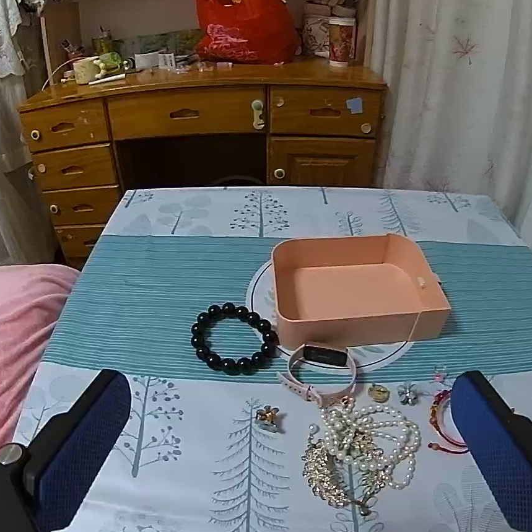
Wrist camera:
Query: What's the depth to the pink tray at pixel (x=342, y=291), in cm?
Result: It's 44.4 centimeters away.
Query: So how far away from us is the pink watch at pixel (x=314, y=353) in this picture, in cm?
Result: I'd estimate 36.3 centimeters.
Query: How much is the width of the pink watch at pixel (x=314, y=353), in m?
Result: I'd say 0.071 meters.
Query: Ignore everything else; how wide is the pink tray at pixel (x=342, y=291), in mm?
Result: 185 millimeters or so.
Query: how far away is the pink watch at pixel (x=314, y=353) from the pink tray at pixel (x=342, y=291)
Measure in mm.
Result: Roughly 105 millimeters.
